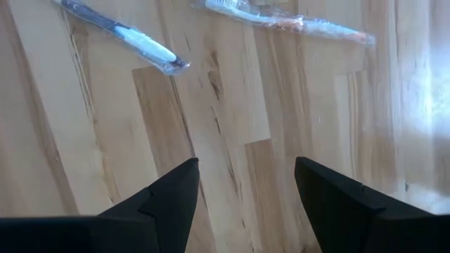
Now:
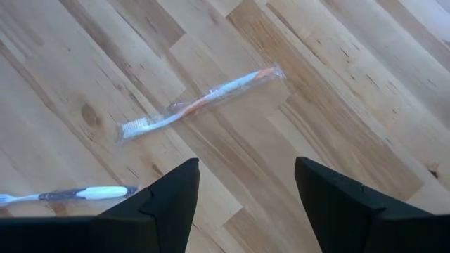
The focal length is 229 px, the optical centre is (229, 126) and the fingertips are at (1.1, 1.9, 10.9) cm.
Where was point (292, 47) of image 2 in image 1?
[387, 30]
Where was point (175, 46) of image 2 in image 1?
out of view
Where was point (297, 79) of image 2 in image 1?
[374, 60]
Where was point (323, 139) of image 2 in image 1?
[360, 120]
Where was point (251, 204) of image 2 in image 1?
[278, 139]
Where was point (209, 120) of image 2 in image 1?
[289, 44]
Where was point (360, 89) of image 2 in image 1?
[406, 99]
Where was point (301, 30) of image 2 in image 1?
[402, 21]
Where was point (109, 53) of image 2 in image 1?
out of view
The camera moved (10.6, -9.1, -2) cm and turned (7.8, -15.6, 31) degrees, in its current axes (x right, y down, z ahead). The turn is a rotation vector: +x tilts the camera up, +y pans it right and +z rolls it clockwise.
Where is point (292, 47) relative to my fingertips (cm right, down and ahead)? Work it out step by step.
In image 1: (387, 30)
Lens distortion: small
With the camera's turn undone = (387, 30) rotated by (-7.8, 15.6, -31) degrees = (398, -45)
Parallax in x = 398 - 292 = 106 px
Pixels from centre = 398 - 229 = 169 px
Depth = (focal length * move right - pixels from centre * move ahead) / parallax = (229 * 10.6 - 169 * (-2)) / 106 = (2427.4 - (-338)) / 106 = 2765.4 / 106 = 26.1 cm
Right of the camera = (x - centre x) * depth / focal length = (292 - 229) * 26.1 / 229 = 7.2 cm
Down from the camera = (y - centre y) * depth / focal length = (47 - 126) * 26.1 / 229 = -9.0 cm
From the fingertips = (right, down, depth) - fingertips = (7.2, -9.0, 26.1) - (1.1, 1.9, 10.9) = (6.1, -10.9, 15.2) cm
Between the fingers? no
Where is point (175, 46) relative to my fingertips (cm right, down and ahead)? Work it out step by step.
In image 1: out of view, so can't triangulate
Depth by eye: about 26.9 cm
Right of the camera = (x - centre x) * depth / focal length = (175 - 229) * 26.9 / 229 = -6.3 cm
Down from the camera = (y - centre y) * depth / focal length = (46 - 126) * 26.9 / 229 = -9.4 cm
From the fingertips = (right, down, depth) - fingertips = (-6.3, -9.4, 26.9) - (1.1, 1.9, 10.9) = (-7.4, -11.3, 16.0) cm
Between the fingers? no
